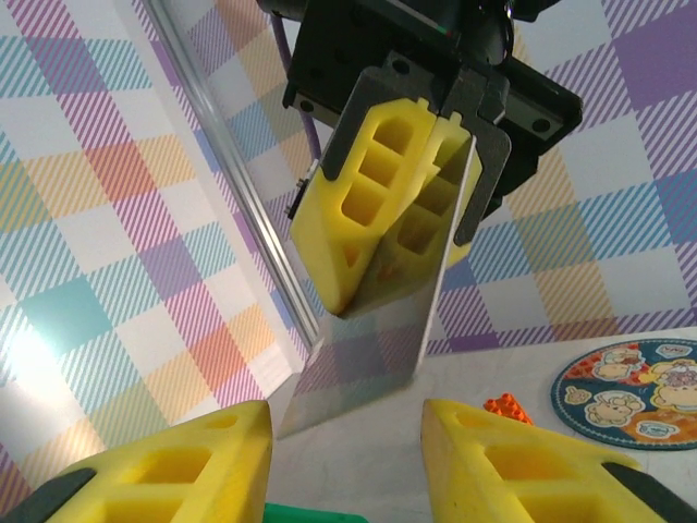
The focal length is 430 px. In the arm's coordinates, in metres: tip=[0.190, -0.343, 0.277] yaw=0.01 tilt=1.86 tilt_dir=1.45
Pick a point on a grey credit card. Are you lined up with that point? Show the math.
Grey credit card: pixel (368, 349)
Where the gripper would land if lowered straight down: (345, 424)
Error right in the image ≈ 0.011 m
Error up in the image ≈ 0.001 m
Image right, in the arm's axes = (cos(yaw), sin(yaw)) = (cos(0.01), sin(0.01)) = (1.000, 0.010)
Image up, in the arm's axes = (-sin(yaw), cos(yaw)) = (-0.010, 1.000)
Move = error right × image right + error up × image up = 0.011 × (1.000, 0.010) + 0.001 × (-0.010, 1.000) = (0.011, 0.001) m
Goal = tip + move = (0.190, -0.343) + (0.011, 0.001) = (0.201, -0.342) m
Distance to move = √(0.011² + 0.001²) = 0.011 m
Lined up (within 0.02 m)? 0.011 < 0.02, so yes
